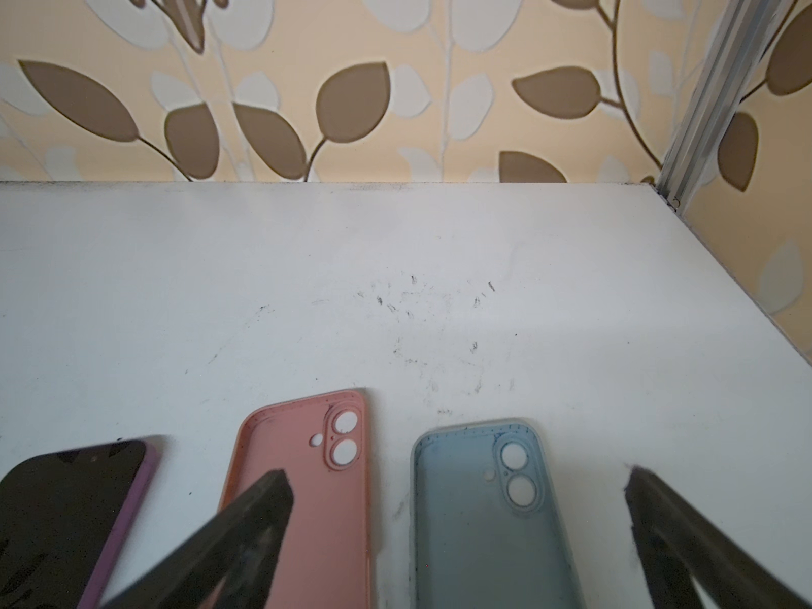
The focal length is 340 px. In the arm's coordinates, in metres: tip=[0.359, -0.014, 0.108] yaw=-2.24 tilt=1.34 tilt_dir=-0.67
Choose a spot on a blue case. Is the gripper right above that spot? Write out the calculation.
Blue case: pixel (484, 527)
Where the gripper would land: (454, 588)
Error right in the image ≈ 0.016 m
Error up in the image ≈ 0.024 m
Image right, in the arm's axes = (cos(yaw), sin(yaw)) = (cos(-2.24), sin(-2.24)) = (-0.620, -0.784)
Image up, in the arm's axes = (-sin(yaw), cos(yaw)) = (0.784, -0.620)
Move = error right × image right + error up × image up = 0.016 × (-0.620, -0.784) + 0.024 × (0.784, -0.620) = (0.009, -0.027) m
New position = tip + move = (0.359, -0.014) + (0.009, -0.027) = (0.368, -0.041) m
Distance to move = √(0.009² + (-0.027)²) = 0.028 m
Lined up (within 0.02 m)? 0.028 ≥ 0.02, so no
